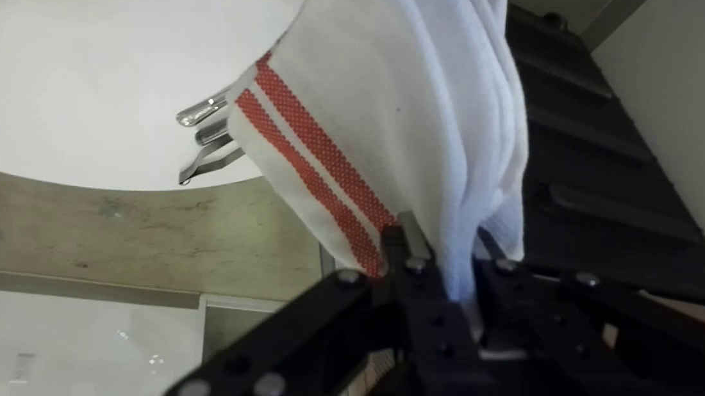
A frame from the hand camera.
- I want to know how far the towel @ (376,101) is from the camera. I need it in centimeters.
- About 16.7 centimeters.
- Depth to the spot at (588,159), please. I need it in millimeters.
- About 938 millimeters.
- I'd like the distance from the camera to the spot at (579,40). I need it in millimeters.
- About 1329 millimeters.
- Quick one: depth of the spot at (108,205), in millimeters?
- About 1841 millimeters.
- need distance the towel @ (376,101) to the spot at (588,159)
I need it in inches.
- About 35.3 inches.
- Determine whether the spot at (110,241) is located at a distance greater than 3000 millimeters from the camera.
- No.
